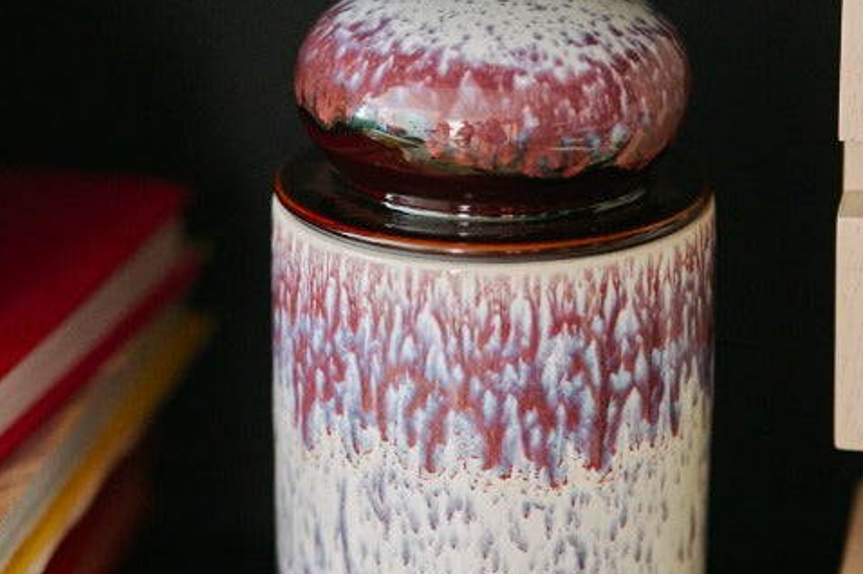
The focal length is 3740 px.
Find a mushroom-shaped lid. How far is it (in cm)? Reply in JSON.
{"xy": [490, 76], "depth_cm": 87.2}
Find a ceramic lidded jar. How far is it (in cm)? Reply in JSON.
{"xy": [490, 426], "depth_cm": 89.4}
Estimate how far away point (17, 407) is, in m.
0.980
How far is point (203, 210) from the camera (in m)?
1.131
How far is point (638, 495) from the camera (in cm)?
91.1
